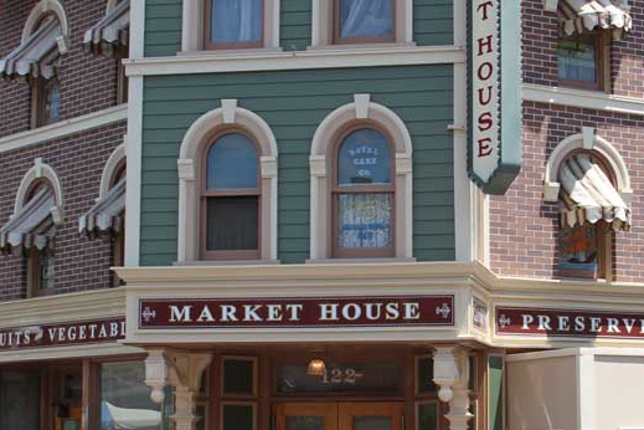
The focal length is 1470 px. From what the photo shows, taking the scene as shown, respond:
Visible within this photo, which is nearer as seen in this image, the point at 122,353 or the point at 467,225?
the point at 467,225

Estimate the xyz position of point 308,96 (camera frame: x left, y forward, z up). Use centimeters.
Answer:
(15, 1644, 132)

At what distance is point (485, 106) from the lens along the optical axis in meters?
15.4

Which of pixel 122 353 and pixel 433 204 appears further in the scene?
pixel 122 353

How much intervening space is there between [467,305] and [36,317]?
730cm

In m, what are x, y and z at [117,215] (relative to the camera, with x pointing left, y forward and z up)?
(2.52, 18.51, -0.01)

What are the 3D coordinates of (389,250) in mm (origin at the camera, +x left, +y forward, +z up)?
(-733, 16118, -387)

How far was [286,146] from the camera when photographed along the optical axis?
16.4 meters

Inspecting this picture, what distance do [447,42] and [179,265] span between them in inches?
150

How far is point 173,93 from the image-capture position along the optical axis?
1678 centimetres

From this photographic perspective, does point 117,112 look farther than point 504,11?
Yes

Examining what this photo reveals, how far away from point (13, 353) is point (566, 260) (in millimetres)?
7856

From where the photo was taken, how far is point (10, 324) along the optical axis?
2081 centimetres

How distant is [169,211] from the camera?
1659 cm

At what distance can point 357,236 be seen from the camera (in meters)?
16.3

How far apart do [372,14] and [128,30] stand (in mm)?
3689

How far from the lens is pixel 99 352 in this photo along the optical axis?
1918 cm

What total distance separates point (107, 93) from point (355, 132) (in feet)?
15.0

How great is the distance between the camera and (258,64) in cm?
1659

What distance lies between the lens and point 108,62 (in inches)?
775

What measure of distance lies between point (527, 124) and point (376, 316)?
3513 millimetres
